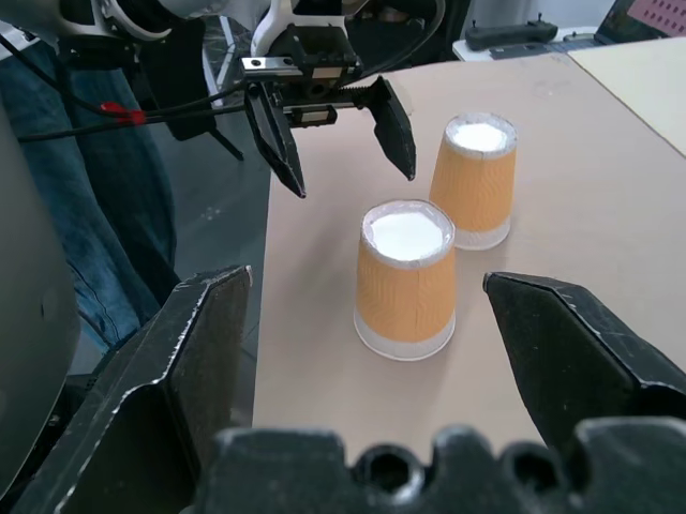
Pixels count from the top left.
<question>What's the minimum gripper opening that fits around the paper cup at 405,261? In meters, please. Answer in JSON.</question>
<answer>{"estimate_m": 0.058}</answer>
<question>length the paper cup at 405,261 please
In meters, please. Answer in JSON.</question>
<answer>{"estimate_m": 0.104}</answer>
